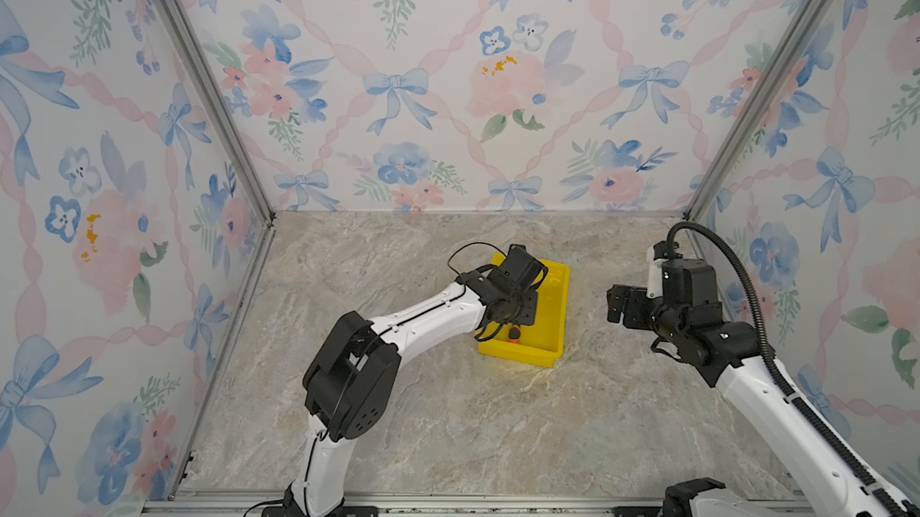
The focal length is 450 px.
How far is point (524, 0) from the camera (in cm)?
84.5
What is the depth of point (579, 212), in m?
1.240
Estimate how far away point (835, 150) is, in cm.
80.9
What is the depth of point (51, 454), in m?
0.591
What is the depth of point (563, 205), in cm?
124.4
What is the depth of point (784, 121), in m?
0.925
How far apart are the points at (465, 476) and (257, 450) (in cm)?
39.4
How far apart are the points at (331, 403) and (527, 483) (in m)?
0.466
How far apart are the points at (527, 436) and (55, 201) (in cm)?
82.9
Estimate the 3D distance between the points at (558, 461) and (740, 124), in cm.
84.7
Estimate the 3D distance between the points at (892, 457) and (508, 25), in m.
0.979
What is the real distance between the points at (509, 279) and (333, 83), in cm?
60.6
